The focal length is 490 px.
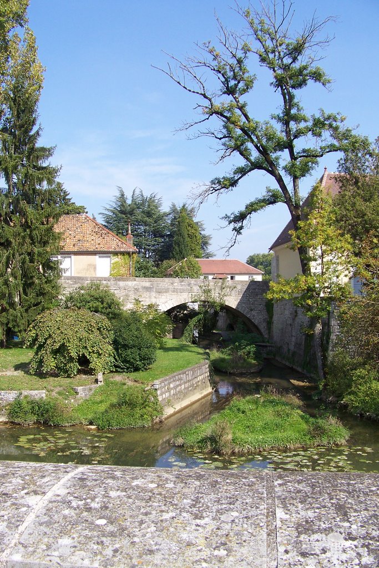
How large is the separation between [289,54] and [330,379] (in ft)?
37.0

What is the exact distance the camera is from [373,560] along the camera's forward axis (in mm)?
1654

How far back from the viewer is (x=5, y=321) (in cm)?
1908

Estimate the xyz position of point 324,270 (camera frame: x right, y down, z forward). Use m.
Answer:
(4.27, -0.43, 15.43)

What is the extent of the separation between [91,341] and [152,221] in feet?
113

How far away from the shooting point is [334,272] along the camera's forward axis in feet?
50.0

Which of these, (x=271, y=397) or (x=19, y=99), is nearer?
(x=271, y=397)

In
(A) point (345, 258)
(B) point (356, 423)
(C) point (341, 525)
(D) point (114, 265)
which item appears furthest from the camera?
(D) point (114, 265)

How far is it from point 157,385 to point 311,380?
7.98 meters

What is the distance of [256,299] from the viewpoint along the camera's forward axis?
26.2 meters

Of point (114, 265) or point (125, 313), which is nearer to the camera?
point (125, 313)

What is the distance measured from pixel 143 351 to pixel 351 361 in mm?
6352

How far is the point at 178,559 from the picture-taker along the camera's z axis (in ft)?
5.57

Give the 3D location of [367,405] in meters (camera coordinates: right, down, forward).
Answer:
(4.69, 3.21, 12.88)

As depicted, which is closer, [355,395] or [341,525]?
[341,525]

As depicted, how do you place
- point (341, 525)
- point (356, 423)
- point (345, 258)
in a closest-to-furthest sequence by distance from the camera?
1. point (341, 525)
2. point (356, 423)
3. point (345, 258)

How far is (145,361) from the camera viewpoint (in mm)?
15891

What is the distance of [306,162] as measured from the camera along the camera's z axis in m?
17.3

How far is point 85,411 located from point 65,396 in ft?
2.28

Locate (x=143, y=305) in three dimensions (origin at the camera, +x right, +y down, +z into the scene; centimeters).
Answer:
(-223, 106, 2362)

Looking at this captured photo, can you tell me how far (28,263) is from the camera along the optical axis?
19.4 meters

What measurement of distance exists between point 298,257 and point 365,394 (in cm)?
1246

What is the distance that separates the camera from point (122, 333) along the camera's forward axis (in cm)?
1545
